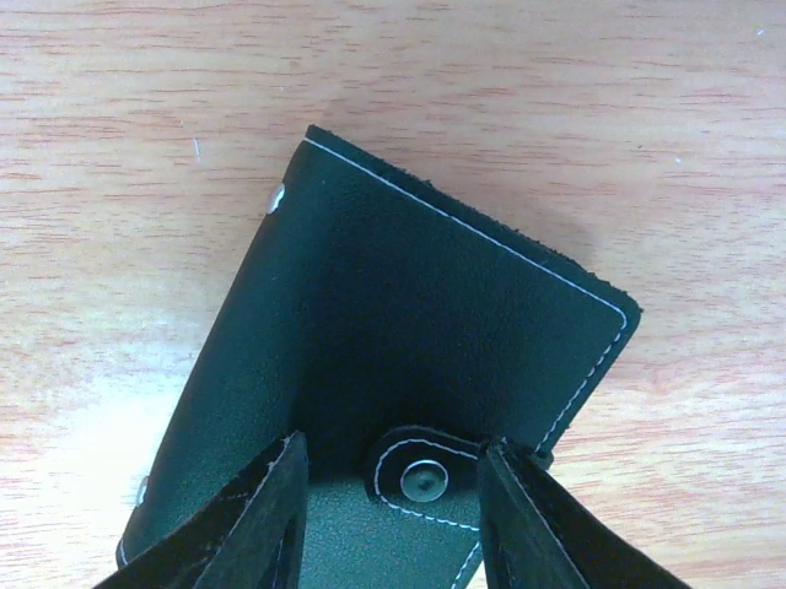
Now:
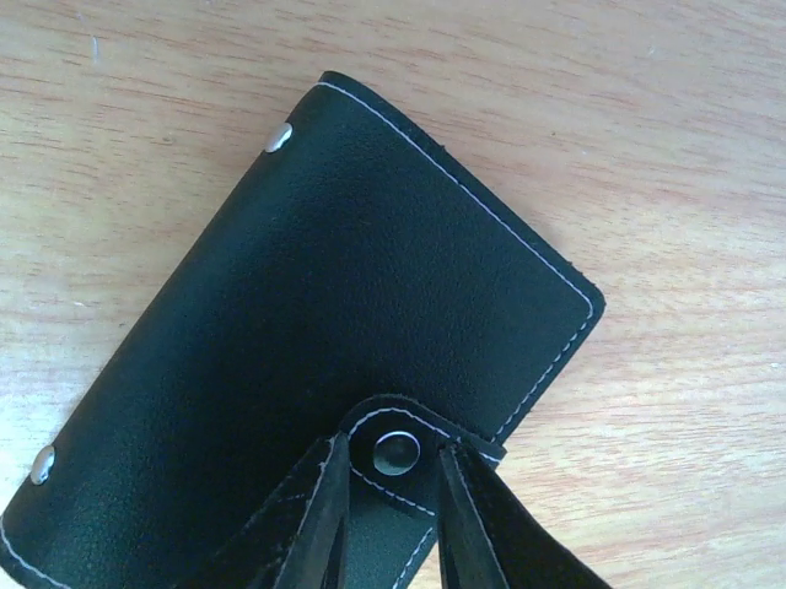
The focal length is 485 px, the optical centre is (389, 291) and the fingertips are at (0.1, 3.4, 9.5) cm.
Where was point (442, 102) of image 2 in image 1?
[513, 136]
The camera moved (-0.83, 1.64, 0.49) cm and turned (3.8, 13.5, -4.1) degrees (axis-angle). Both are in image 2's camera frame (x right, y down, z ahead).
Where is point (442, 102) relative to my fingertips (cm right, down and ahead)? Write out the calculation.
Same point in image 1: (513, 136)
Lens distortion: small
Corrected for the turn = (513, 136) rotated by (-3.8, -13.5, 4.1) degrees = (404, 180)
Disparity in y = 180 - 102 = 78 px
Pixels from centre = 180 - 291 = -111 px
Depth = (focal length * move down - pixels from centre * move ahead) / disparity = (485 * 1.64 - (-111) * 0.49) / 78 = (795.4 - (-54.39)) / 78 = 849.79 / 78 = 10.9 cm
Right of the camera = (x - centre x) * depth / focal length = (442 - 389) * 10.9 / 485 = 1.2 cm
Down from the camera = (y - centre y) * depth / focal length = (102 - 291) * 10.9 / 485 = -4.2 cm
Offset = (right, down, depth) - fingertips = (1.2, -4.2, 10.9) - (0.1, 3.4, 9.5) = (1.1, -7.6, 1.4) cm
Would closing now pinch that exact spot? no
